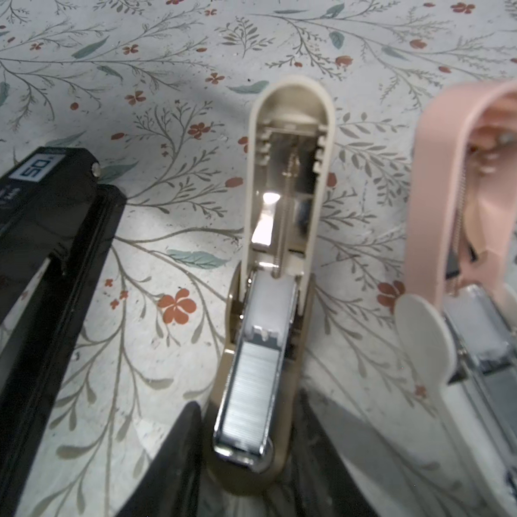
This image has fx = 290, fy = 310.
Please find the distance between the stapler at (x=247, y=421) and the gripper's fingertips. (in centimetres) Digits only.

1.3

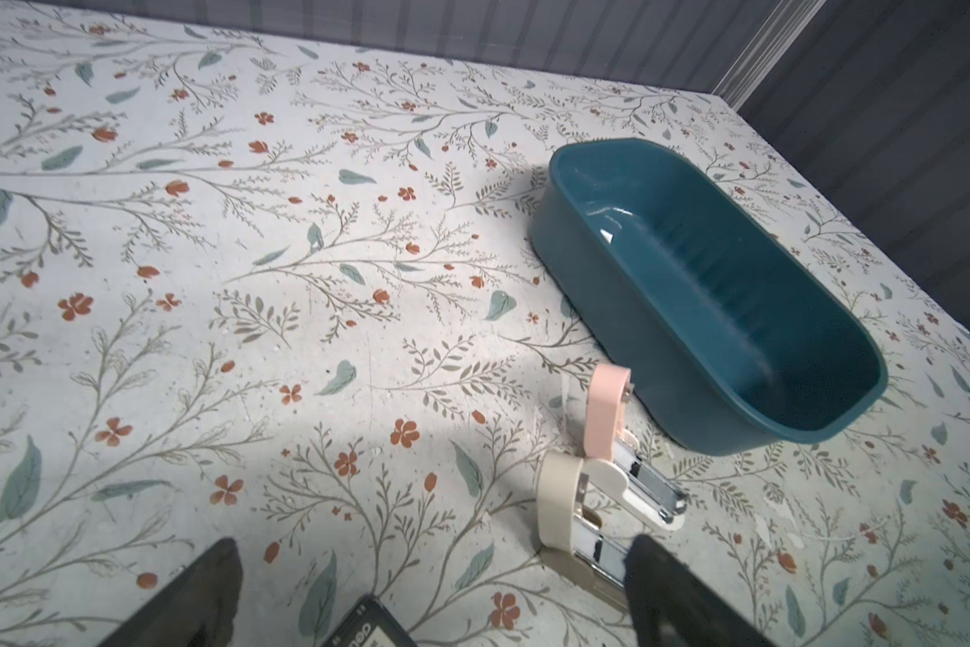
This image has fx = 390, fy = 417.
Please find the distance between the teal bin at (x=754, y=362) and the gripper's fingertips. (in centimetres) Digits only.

35.2

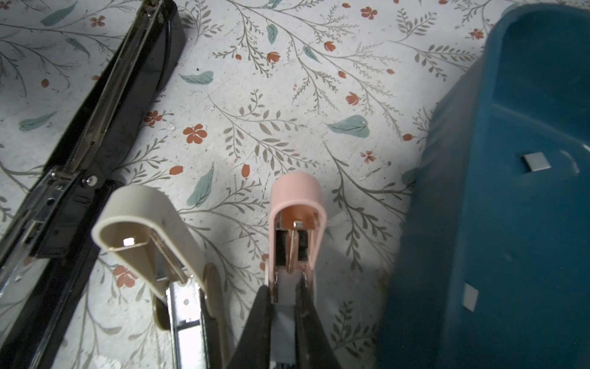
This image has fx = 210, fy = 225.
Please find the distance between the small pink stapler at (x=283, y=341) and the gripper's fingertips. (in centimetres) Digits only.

1.6

